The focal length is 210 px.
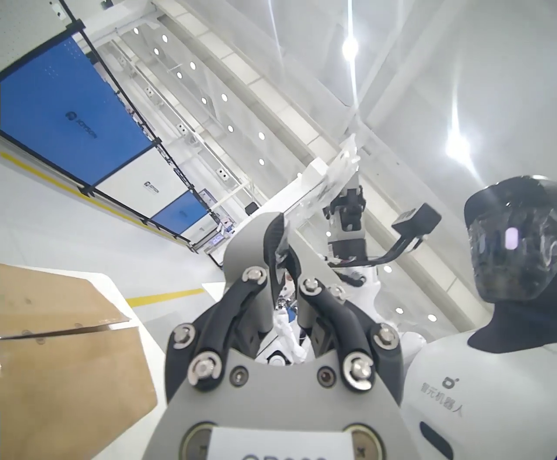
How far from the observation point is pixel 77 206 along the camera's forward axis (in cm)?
211.1

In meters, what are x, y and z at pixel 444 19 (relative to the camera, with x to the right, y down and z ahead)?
(2.002, -2.633, 2.244)

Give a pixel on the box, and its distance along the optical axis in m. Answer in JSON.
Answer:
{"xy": [65, 361], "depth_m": 0.192}

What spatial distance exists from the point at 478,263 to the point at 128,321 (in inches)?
23.60

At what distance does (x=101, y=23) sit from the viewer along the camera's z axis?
3.920 meters

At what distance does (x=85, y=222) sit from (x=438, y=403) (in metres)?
2.897

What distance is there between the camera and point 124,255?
2307mm

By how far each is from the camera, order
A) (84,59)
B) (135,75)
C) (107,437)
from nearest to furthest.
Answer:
(107,437) → (84,59) → (135,75)

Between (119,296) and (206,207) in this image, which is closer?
(119,296)

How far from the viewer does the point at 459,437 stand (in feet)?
0.727

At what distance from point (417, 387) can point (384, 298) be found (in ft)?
22.108

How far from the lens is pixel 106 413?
205 mm

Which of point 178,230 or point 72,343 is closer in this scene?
point 72,343

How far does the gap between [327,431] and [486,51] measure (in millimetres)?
3943

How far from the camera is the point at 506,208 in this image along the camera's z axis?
328mm

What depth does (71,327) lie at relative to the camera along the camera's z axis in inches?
8.93

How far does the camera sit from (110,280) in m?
0.672

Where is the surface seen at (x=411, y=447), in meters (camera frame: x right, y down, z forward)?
(0.030, 0.052, 0.044)

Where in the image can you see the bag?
(323, 192)
